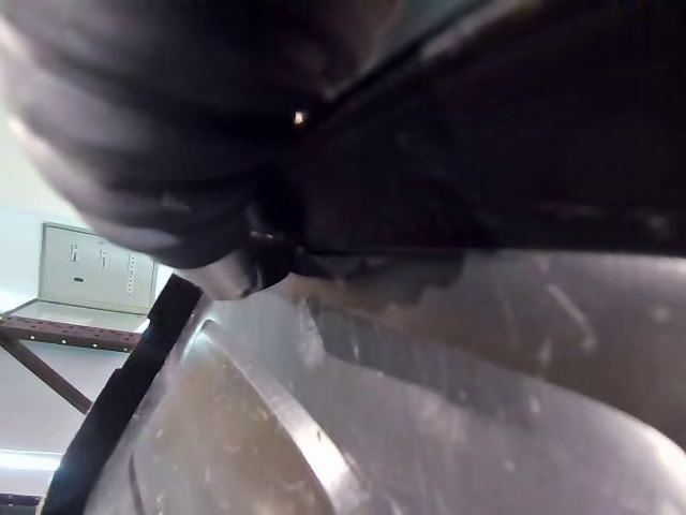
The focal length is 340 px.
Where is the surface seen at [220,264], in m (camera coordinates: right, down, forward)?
(-0.035, -0.003, 0.112)

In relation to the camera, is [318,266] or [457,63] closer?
[457,63]

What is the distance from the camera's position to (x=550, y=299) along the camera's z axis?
0.064 metres

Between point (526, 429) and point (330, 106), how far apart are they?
78 millimetres

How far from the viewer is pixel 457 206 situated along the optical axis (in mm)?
81

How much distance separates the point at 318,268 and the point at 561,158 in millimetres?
72

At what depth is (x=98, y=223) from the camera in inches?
3.09

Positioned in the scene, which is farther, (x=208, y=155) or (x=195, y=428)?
(x=195, y=428)

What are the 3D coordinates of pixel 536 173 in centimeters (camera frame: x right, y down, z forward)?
(3.9, -1.9, 6.5)

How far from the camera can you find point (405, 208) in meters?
0.095

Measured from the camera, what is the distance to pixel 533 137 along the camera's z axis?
61 millimetres

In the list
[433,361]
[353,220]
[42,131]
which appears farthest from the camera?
[353,220]

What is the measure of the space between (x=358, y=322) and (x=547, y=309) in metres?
0.045

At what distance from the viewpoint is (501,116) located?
0.204 feet

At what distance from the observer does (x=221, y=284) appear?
121 mm

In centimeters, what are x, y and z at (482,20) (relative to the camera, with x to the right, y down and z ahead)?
(2.7, -4.4, 5.9)

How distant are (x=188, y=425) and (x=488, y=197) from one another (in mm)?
136

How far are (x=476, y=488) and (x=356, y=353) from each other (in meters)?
0.038

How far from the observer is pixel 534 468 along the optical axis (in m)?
0.061

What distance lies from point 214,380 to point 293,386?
0.156 ft

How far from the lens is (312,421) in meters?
0.097

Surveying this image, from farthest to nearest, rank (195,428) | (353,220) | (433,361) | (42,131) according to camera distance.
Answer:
(195,428) → (353,220) → (433,361) → (42,131)
